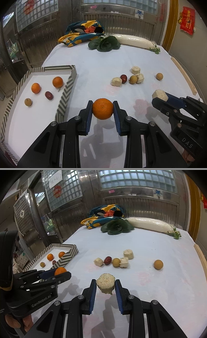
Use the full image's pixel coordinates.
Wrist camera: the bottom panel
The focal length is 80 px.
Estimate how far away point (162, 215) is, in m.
0.42
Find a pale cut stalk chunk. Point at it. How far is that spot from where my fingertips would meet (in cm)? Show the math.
Where the fingertips would meet: at (104, 283), depth ~ 12.9 cm
Pale cut stalk chunk: at (105, 284), depth ~ 10.8 cm
Forward = object depth - fingertip depth = 10.8 - 12.9 = -2.1 cm
Right of the fingertips ~ 0.1 cm
Down from the fingertips ~ -0.5 cm
Total distance = sqrt(forward**2 + right**2 + down**2) = sqrt((-2.1)**2 + 0.1**2 + (-0.5)**2) = 2.2 cm
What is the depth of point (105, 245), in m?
0.32
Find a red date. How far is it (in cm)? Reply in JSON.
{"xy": [107, 260], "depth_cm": 23.0}
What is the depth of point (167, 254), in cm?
21.7
